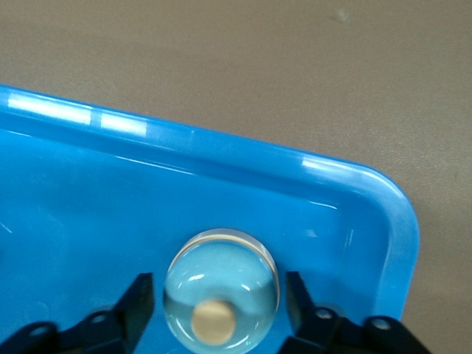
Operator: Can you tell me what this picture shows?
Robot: A black two-fingered gripper is positioned around a shiny, round, pale blue object with a beige spot, over a blue tray on a brownish surface.
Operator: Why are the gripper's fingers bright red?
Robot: They aren't red; they're black.
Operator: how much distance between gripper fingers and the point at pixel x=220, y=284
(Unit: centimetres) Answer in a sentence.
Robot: Distance from the claw tips to the point at pixel x=220, y=284 is estimated at 3.4 cm.
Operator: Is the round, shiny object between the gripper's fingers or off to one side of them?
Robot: Between the fingers.
